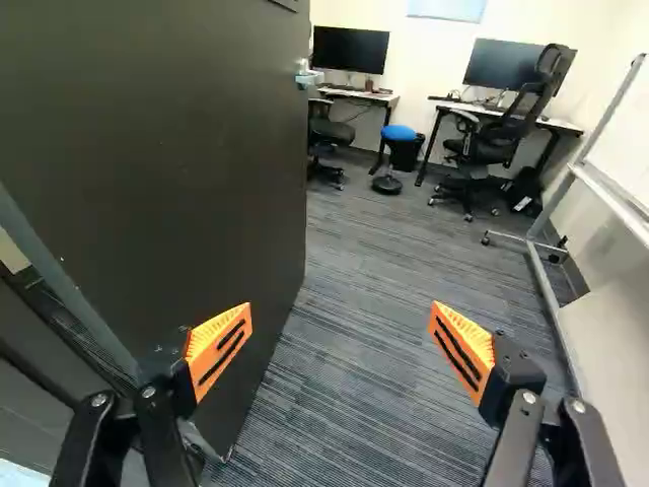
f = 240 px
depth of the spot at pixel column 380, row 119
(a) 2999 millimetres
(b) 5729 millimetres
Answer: (a) 2999 millimetres
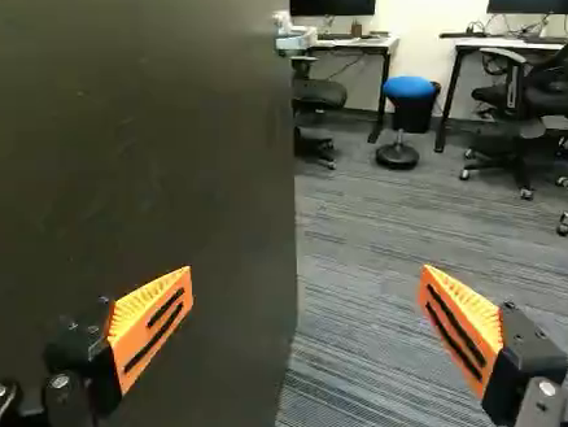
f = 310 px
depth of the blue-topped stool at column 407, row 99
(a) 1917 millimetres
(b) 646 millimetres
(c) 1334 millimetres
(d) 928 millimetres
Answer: (a) 1917 millimetres
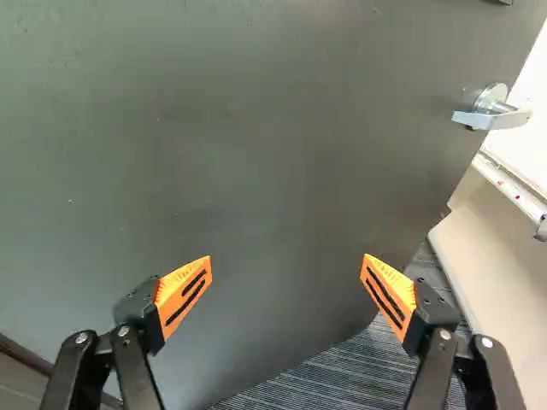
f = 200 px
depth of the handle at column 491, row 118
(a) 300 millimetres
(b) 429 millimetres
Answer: (a) 300 millimetres
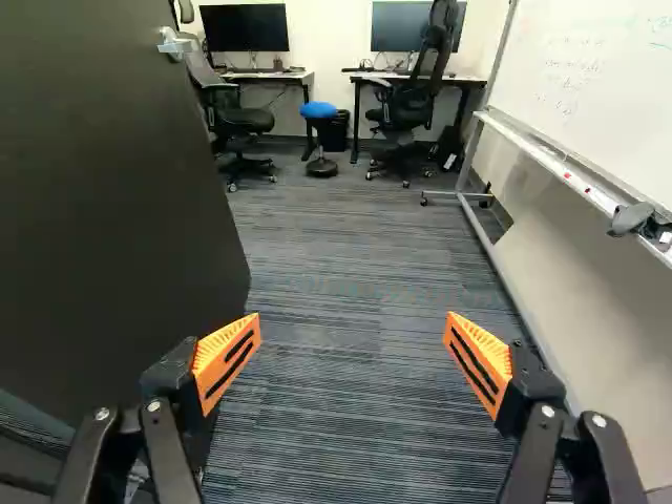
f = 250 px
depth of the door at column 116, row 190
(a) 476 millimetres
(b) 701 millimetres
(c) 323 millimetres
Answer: (a) 476 millimetres
